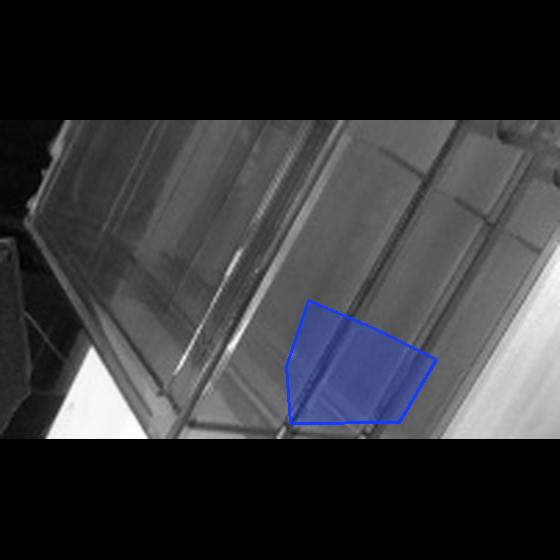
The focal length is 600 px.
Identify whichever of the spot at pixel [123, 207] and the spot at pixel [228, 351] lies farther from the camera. spot at pixel [123, 207]
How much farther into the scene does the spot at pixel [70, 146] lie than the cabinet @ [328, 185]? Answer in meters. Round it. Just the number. 0.09
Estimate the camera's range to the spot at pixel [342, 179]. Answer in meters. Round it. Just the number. 0.13
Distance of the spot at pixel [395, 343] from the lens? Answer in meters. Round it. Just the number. 0.17
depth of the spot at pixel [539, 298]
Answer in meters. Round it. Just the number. 0.19
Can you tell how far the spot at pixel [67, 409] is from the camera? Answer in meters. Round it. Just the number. 0.41
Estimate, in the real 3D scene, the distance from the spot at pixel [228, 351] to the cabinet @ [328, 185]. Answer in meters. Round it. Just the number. 0.04
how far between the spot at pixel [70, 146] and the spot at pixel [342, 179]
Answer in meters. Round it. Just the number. 0.13
